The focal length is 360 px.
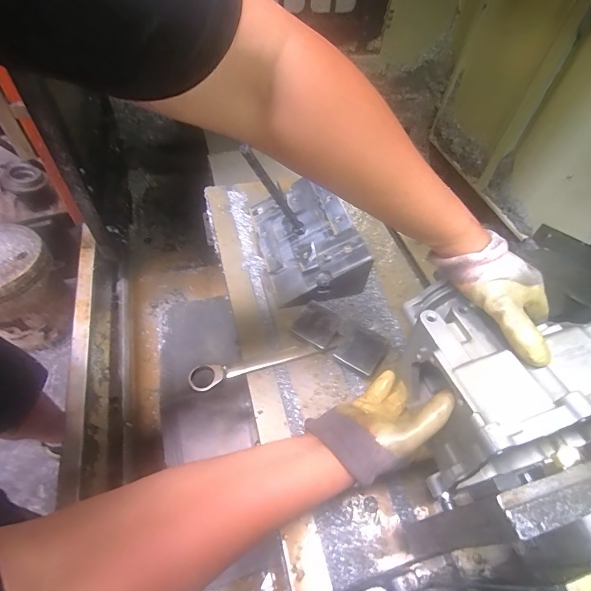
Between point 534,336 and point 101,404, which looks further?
point 101,404

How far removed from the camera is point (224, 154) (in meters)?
1.027

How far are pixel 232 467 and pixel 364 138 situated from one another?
0.307 meters

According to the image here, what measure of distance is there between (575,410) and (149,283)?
114.4 cm

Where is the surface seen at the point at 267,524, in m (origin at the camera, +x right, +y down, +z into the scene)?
(-0.023, 0.187, 0.297)

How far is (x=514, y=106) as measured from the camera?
1.355 m

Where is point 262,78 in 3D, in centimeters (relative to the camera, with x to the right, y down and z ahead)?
(-2.5, -16.1, 26.9)

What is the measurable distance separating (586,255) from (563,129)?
418 millimetres

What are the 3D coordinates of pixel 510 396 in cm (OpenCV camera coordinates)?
(19.0, 8.9, 31.9)

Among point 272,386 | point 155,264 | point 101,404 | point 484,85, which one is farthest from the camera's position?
point 484,85

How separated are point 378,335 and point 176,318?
59.3cm

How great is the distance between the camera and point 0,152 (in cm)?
212.7

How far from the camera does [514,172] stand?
55.05 inches

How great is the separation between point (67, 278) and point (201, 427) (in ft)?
3.443

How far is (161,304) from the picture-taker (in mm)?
1140

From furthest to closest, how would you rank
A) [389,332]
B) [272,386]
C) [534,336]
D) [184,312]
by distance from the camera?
[184,312]
[389,332]
[272,386]
[534,336]

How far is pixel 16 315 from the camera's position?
1175 mm

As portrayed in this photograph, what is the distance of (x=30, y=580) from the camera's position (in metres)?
0.229

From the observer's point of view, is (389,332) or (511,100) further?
(511,100)

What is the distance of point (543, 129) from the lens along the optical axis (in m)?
1.256

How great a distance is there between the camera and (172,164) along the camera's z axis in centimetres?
149.4

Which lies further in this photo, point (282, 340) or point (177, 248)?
point (177, 248)

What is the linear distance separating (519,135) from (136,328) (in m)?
1.516
